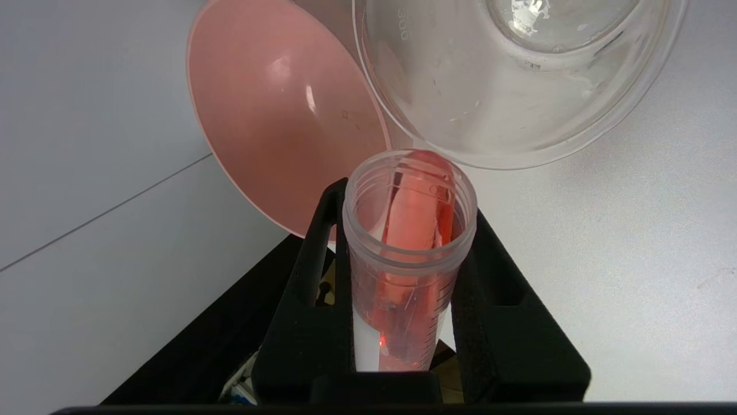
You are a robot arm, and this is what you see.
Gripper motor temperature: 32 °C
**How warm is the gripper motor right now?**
32 °C

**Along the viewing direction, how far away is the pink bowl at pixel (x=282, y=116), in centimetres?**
27.5 cm

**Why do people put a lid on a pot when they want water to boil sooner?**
The lid traps heat and steam, so the water warms up faster.

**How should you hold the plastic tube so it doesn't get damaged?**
Grip it gently around its sides and keep it upright, because squeezing too hard could crack or bend it.

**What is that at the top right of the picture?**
It's a clear, round dish or bowl with a raised part in the middle.

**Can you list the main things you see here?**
Pink bowl, clear round dish, clear plastic tube, black gripper

